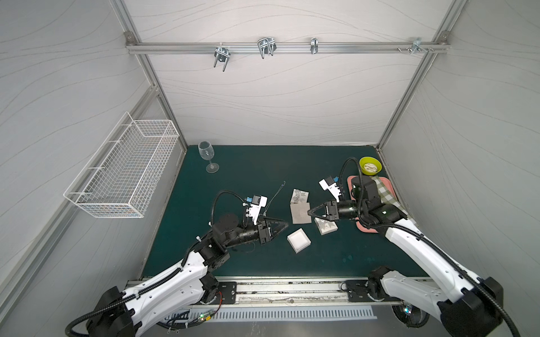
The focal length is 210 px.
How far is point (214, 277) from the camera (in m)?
0.69
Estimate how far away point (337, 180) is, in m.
0.69
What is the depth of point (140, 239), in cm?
85.4
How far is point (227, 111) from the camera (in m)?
1.07
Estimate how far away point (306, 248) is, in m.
0.86
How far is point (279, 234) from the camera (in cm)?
64.7
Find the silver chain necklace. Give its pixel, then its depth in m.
(272, 199), 1.012 m
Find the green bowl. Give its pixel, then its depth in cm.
(369, 166), 110.8 cm
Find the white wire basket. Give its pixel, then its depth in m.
(122, 177), 0.701 m
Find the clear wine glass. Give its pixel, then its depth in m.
(206, 148), 0.988 m
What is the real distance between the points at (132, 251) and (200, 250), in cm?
43.0
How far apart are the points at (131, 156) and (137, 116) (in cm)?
16.4
